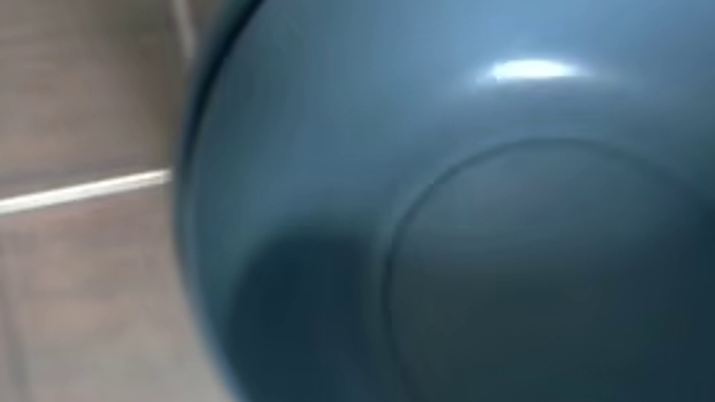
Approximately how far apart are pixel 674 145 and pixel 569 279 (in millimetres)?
45

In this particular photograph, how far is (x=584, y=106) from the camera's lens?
0.231m

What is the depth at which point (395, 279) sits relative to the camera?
0.742 feet

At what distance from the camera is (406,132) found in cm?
22.2

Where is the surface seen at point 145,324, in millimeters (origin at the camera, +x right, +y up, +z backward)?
(-61, -36, -240)

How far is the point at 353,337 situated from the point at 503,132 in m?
0.067

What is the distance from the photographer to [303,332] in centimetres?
20.5

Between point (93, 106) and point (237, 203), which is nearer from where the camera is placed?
point (237, 203)

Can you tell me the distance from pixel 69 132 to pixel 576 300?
147mm

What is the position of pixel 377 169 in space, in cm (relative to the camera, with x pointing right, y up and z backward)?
(0.5, 0.8, -22.1)

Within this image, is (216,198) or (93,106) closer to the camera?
(216,198)

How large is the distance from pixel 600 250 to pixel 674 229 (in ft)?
0.066

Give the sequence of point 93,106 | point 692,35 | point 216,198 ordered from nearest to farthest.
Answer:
point 216,198 → point 692,35 → point 93,106

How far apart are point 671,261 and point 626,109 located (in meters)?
0.042

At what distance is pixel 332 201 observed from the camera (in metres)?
0.214

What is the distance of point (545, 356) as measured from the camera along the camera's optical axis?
0.738 feet

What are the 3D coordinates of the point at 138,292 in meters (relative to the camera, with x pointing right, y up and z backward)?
(-0.063, -0.026, -0.240)

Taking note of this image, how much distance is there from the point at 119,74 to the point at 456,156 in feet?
0.318

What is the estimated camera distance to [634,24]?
0.718ft

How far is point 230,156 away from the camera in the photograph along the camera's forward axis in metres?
0.186

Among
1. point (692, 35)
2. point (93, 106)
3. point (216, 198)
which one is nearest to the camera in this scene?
point (216, 198)

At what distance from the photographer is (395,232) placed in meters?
0.226
